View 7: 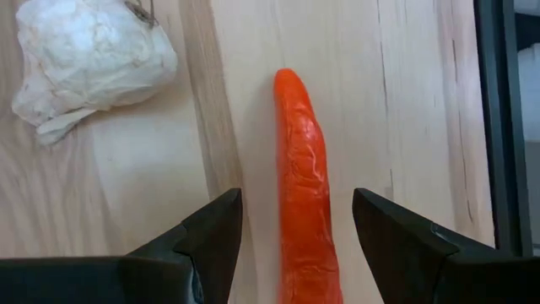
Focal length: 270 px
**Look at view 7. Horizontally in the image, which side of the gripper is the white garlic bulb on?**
left

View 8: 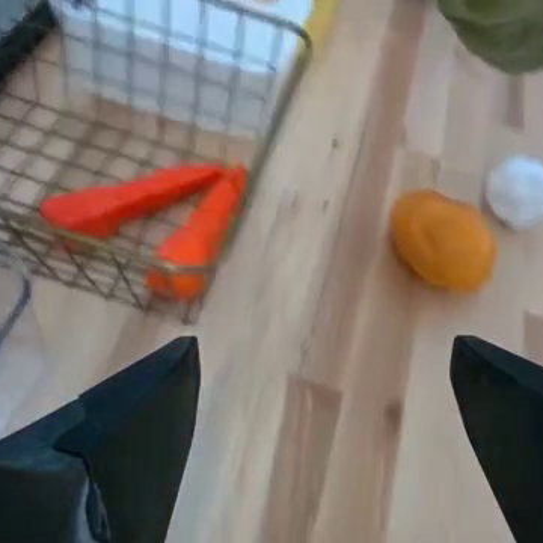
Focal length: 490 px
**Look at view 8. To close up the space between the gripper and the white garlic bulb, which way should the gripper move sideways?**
right

